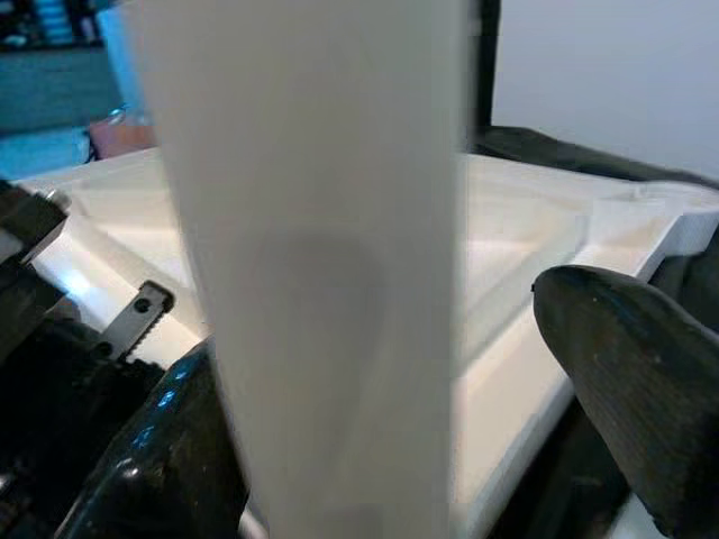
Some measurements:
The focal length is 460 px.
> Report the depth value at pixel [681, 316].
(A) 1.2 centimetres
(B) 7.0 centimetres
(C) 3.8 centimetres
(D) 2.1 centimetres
(B) 7.0 centimetres
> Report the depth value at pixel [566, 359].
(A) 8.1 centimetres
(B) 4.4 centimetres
(A) 8.1 centimetres
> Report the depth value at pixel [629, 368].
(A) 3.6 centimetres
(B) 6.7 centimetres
(B) 6.7 centimetres
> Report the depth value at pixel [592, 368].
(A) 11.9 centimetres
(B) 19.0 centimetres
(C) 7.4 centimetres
(C) 7.4 centimetres
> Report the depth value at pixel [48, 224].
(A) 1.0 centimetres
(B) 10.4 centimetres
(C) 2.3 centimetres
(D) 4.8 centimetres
(B) 10.4 centimetres
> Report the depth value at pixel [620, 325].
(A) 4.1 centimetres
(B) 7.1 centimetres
(B) 7.1 centimetres
